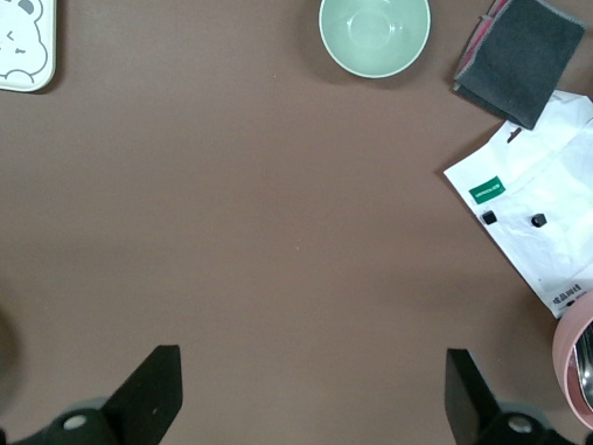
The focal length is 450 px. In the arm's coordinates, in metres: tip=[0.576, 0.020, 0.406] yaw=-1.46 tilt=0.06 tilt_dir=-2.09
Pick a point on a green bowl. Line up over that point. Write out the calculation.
Green bowl: at (374, 15)
Spot straight below the gripper: (318, 193)
Offset right in the picture ≈ 0.069 m
Offset up in the picture ≈ 0.211 m
Picture right, in the arm's axes = (cos(yaw), sin(yaw)) = (cos(-1.46), sin(-1.46)) = (0.111, -0.994)
Picture up, in the arm's axes = (-sin(yaw), cos(yaw)) = (0.994, 0.111)
Move = offset right × picture right + offset up × picture up = 0.069 × (0.111, -0.994) + 0.211 × (0.994, 0.111) = (0.217, -0.045) m
New position = tip + move = (0.576, 0.020) + (0.217, -0.045) = (0.793, -0.025) m
Length of the move = √(0.217² + (-0.045)²) = 0.222 m
Lined up before moving (within 0.02 m)? 0.222 ≥ 0.02, so no
